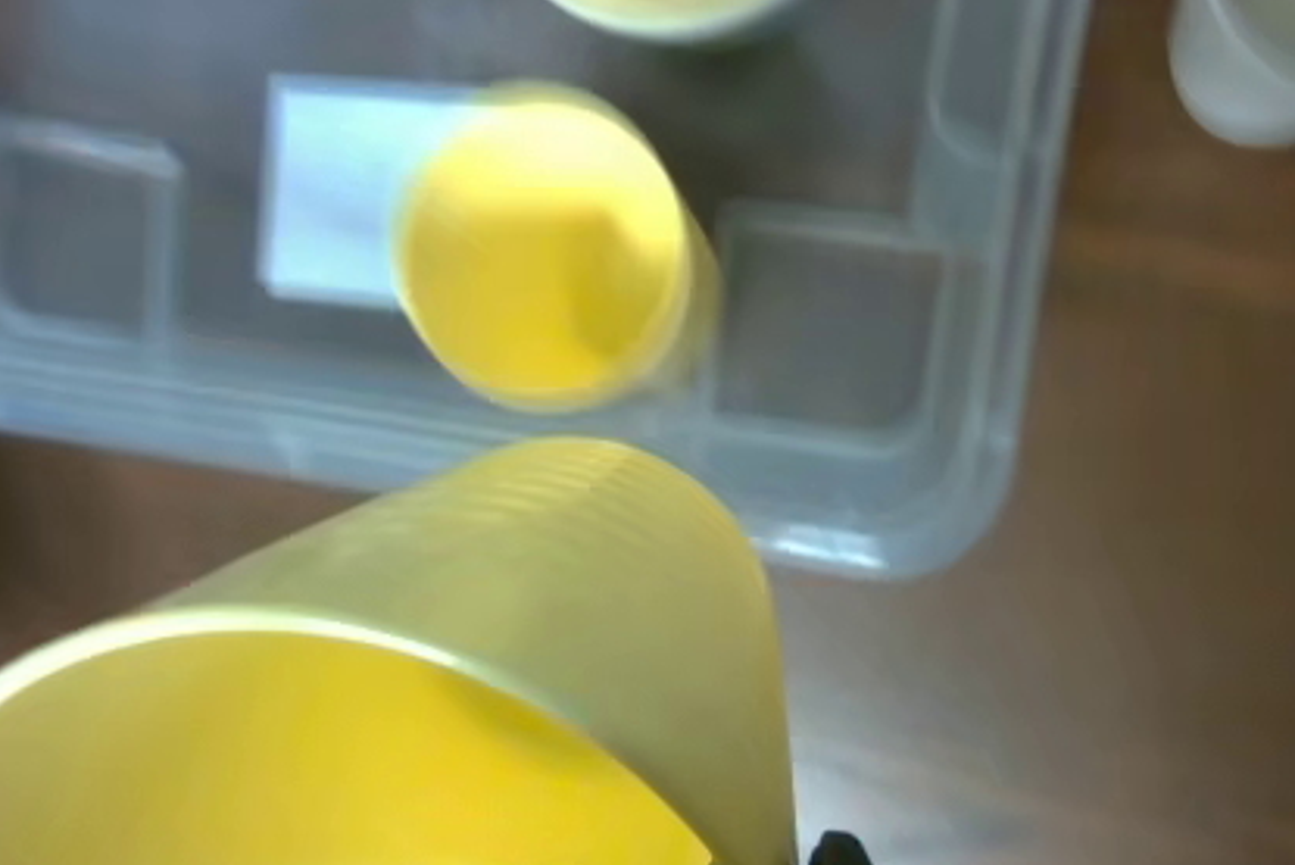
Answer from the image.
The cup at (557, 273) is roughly 7.2cm across.
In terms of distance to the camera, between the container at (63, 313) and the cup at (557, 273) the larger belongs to the container.
